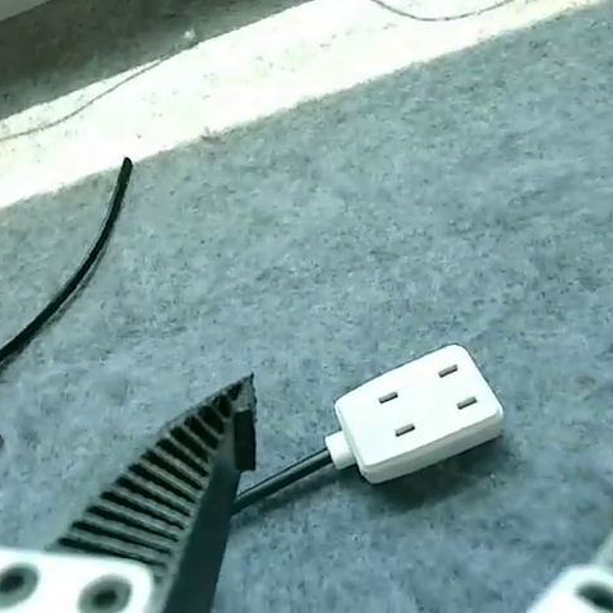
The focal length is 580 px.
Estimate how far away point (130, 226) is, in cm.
28.1
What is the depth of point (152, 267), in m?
0.266
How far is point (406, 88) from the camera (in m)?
0.281
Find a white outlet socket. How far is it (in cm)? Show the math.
Position in the image: (420, 411)
Opposite edges: (347, 445), (488, 384)
Size in pixels = √((488 − 347)² + (445 − 384)²) = 154 px
True size ≈ 5.0 cm
Distance = focal length × true size / size in pixels = 580 × 5.0 / 154 = 18.8 cm
